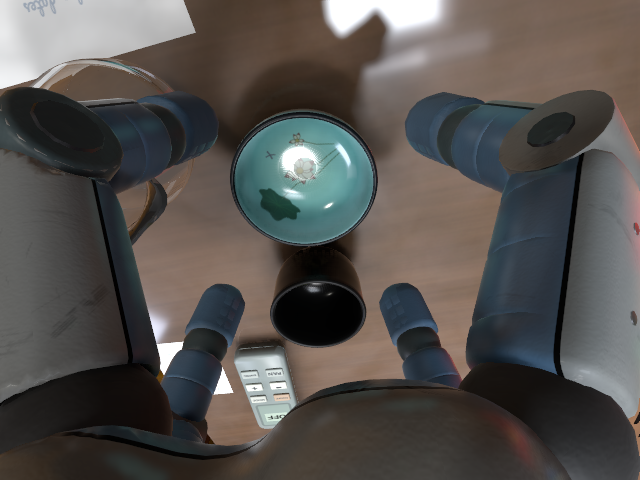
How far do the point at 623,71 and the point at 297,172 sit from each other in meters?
0.191

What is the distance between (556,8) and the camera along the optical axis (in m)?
0.187

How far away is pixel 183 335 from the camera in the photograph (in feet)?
1.058

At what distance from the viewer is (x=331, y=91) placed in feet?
0.683

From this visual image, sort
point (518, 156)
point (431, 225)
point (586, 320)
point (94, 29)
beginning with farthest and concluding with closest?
point (431, 225), point (94, 29), point (518, 156), point (586, 320)

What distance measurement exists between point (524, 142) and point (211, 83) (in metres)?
0.177

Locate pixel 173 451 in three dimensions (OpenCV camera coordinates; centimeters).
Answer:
(-1.7, 2.5, 4.4)

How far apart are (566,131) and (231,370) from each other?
13.53 inches

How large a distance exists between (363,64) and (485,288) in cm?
17.3

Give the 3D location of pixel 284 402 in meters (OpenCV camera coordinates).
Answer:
(-0.034, 0.155, 0.353)

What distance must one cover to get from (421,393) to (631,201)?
54mm

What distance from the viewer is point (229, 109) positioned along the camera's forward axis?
0.213 meters

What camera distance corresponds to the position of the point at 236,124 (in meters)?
0.218

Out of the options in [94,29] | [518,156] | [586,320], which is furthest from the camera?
[94,29]

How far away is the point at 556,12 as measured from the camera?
0.617 ft

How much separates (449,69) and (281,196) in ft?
0.396

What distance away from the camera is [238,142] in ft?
0.735

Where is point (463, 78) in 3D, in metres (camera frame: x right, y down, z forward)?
(0.080, -0.090, 0.206)

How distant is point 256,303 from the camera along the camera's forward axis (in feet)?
0.990

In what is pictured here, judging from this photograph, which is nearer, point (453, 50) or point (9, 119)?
point (9, 119)

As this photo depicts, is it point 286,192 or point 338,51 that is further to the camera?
point 286,192

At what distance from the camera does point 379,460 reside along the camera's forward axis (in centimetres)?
2.9

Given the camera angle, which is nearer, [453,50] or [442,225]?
[453,50]
